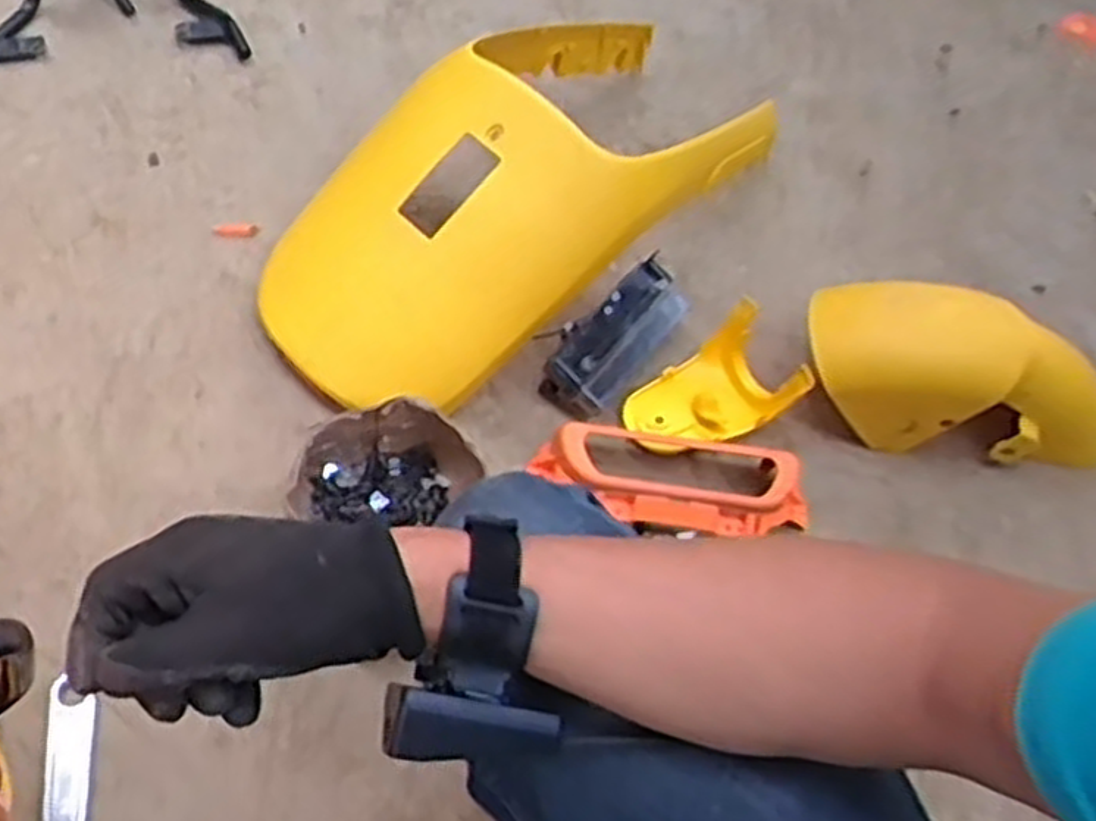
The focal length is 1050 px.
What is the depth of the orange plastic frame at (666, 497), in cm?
100.8
